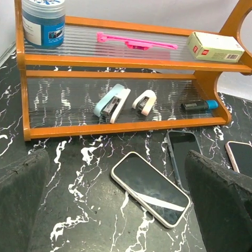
Check which of the blue jar located at column 43, row 22 and the small box located at column 216, row 47 is farther from the camera.
Answer:
the small box
Tell me if the small box located at column 216, row 47 would slide into a 13 centimetres opening without touching the sides. Write 1 for yes and 0 for no.
Answer:
1
Sanity check: how long is the small box located at column 216, row 47 really (centimetres)? A rough figure will do.
Answer:
12 centimetres
